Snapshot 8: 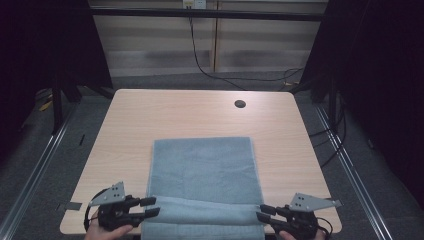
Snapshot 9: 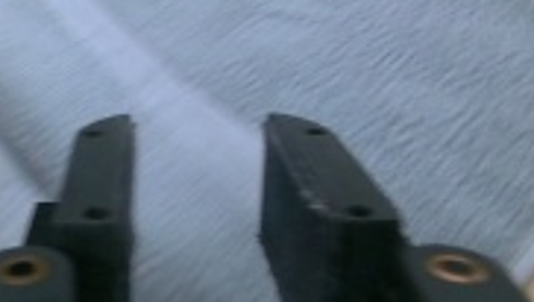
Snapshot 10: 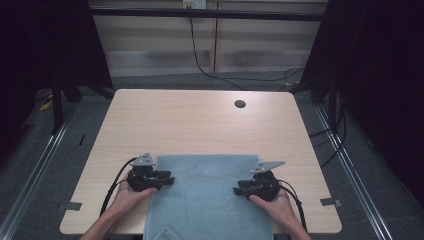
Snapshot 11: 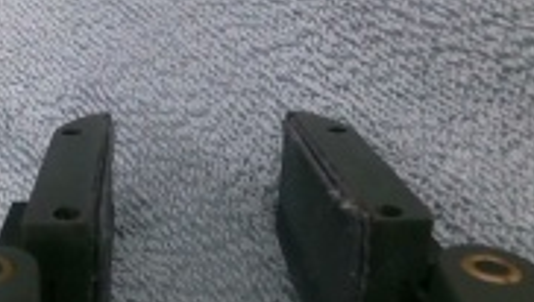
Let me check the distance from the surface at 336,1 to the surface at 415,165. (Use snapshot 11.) Roughly 0.044 m in a straight line.
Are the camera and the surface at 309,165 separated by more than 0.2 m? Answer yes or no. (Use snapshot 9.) No
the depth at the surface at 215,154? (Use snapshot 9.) Around 0.218 m.
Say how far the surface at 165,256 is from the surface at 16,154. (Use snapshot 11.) Looks like 0.047 m.
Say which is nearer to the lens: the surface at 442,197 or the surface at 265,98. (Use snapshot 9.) Going with the surface at 442,197.
